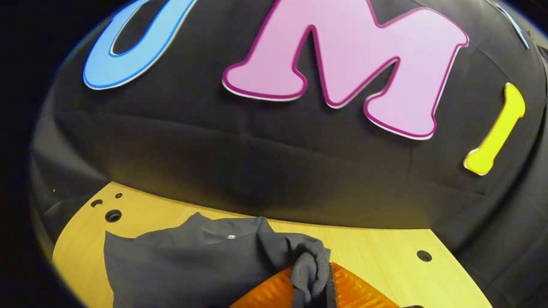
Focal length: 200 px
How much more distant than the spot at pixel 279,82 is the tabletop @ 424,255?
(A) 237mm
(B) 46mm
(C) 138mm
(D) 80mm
(D)
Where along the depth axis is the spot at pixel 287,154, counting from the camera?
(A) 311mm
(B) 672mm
(A)
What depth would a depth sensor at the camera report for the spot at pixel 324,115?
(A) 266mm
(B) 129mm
(A)
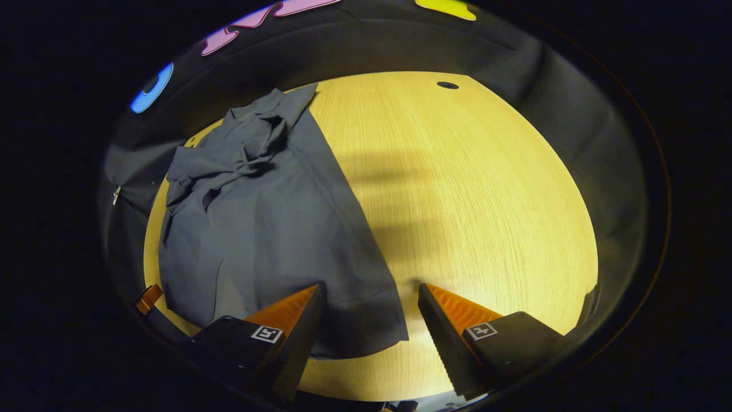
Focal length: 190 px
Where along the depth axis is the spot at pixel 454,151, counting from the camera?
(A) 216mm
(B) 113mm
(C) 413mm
(A)
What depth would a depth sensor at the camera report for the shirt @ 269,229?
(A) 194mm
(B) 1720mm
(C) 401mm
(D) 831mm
(A)
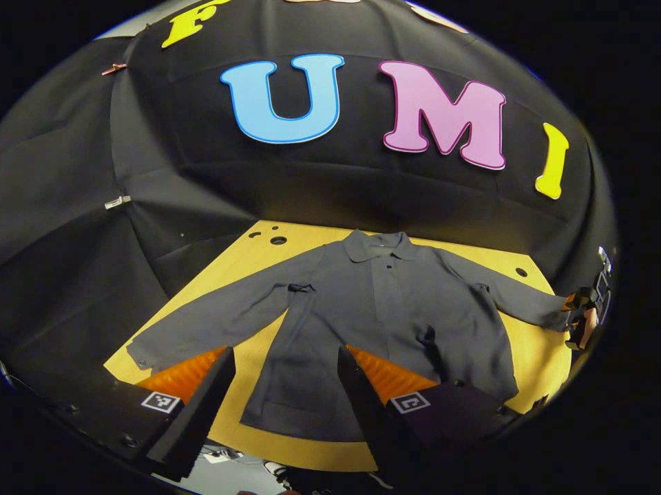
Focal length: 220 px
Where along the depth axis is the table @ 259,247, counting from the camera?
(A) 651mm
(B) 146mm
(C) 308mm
(A)
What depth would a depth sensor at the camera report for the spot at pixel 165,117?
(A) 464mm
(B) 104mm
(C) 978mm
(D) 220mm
(A)
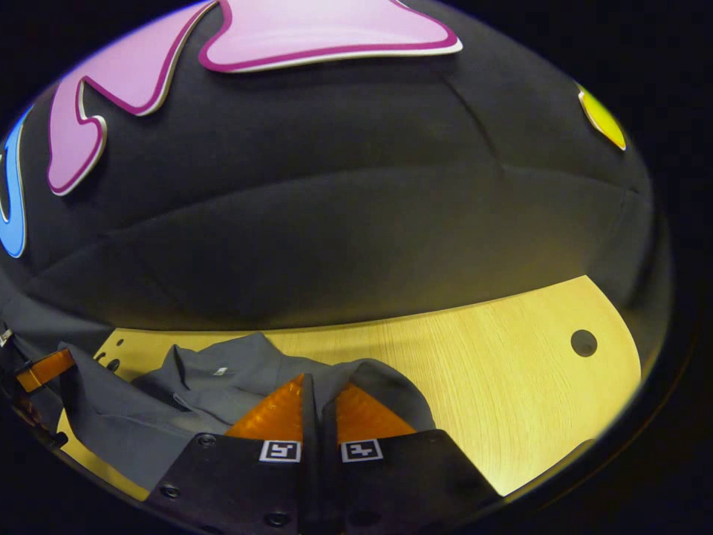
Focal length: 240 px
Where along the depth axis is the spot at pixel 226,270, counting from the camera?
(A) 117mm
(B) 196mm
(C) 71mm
(B)
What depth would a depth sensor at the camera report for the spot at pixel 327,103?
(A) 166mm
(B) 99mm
(B)
